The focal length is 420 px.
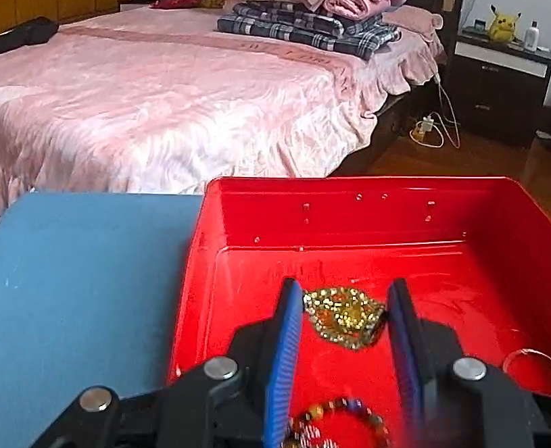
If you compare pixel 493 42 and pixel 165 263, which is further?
pixel 493 42

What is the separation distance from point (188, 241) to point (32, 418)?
0.20 m

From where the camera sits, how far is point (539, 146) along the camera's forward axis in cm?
172.3

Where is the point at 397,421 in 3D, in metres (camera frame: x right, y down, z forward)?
(0.064, 0.112, 0.206)

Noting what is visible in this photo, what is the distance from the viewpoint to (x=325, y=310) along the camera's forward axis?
0.13 m

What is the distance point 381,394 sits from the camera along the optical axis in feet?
0.73

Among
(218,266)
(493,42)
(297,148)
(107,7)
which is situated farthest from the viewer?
(107,7)

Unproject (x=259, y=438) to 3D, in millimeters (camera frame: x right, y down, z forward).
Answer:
(-4, 38, 68)

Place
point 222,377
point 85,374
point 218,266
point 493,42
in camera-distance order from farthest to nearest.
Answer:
point 493,42, point 218,266, point 85,374, point 222,377

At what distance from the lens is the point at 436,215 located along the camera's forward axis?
31.9 centimetres

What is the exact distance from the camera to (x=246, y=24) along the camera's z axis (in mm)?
1296

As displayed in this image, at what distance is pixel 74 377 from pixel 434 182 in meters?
0.29

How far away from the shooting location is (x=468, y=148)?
168.5 cm

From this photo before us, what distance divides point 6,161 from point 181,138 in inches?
18.48

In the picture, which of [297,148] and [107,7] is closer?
[297,148]

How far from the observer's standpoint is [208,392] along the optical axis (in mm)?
75

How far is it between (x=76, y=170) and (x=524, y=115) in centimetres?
181.4

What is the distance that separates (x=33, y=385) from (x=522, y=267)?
1.172 feet

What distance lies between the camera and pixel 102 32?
143.8 centimetres

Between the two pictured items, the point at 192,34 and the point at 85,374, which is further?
the point at 192,34

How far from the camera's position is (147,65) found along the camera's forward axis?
0.98m

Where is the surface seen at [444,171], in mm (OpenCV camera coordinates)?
(650, -198, 1506)

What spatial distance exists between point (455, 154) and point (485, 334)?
1.55m
